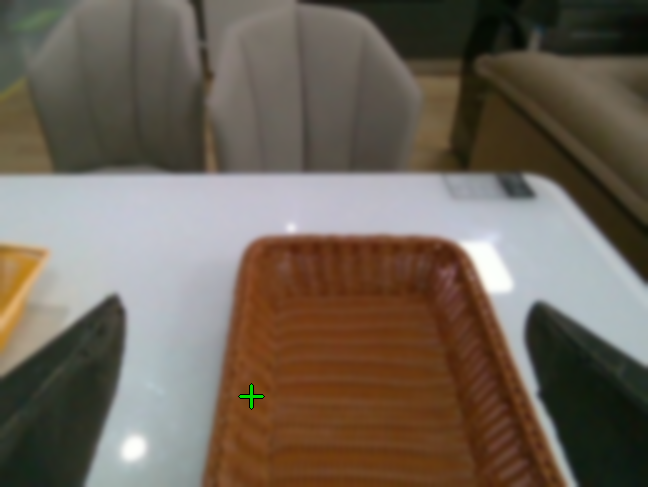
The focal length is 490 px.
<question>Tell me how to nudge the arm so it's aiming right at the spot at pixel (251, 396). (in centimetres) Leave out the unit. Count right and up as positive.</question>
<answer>[-3.9, -27.6]</answer>
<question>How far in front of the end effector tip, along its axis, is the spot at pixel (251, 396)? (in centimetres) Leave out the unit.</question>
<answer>19.9</answer>
